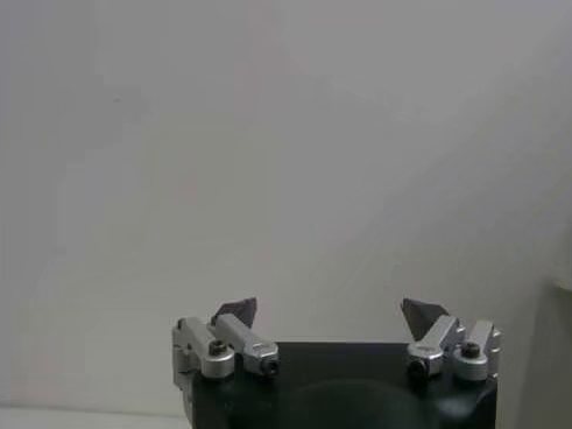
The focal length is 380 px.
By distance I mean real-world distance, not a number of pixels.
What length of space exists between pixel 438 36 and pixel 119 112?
1.605 feet

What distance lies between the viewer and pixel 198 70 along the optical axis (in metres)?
0.572

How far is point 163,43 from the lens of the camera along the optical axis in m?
0.577

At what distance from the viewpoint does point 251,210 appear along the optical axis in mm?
576

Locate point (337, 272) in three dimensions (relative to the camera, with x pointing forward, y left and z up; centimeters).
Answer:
(57.6, -7.9, -8.8)

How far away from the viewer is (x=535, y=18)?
1.800 ft

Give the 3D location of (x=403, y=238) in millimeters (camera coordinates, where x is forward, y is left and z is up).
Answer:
(572, -180, -37)

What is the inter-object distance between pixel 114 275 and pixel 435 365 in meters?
0.545

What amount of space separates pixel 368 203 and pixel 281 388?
1.509ft

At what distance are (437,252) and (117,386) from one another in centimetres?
52.5

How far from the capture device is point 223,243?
579mm

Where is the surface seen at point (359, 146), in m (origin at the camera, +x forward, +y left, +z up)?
(0.567, -0.111, 0.102)

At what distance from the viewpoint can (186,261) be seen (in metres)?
0.585

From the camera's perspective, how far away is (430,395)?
0.426 feet

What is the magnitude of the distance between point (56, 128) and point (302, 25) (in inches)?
15.42

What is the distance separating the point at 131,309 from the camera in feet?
1.919

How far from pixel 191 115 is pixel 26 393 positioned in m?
0.476

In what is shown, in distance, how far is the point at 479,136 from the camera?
562 millimetres
